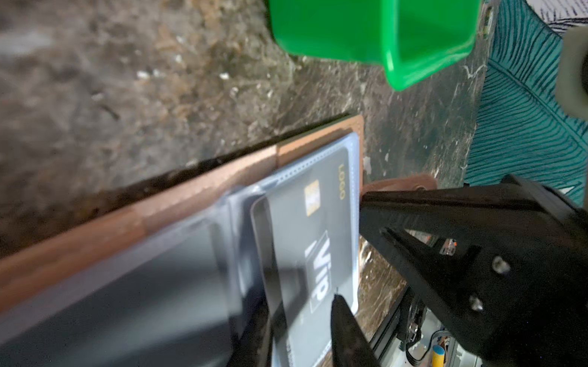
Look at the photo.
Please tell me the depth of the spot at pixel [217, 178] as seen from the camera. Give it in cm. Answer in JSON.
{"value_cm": 6.9}

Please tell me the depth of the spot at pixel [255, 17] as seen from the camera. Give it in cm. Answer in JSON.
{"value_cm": 7.0}

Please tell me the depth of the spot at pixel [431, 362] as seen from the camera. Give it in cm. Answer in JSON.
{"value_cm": 63.3}

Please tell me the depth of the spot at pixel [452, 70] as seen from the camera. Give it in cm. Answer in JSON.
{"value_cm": 24.7}

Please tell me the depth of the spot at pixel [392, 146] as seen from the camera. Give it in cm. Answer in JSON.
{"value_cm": 17.0}

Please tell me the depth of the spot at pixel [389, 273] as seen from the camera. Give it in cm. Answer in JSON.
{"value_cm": 22.9}

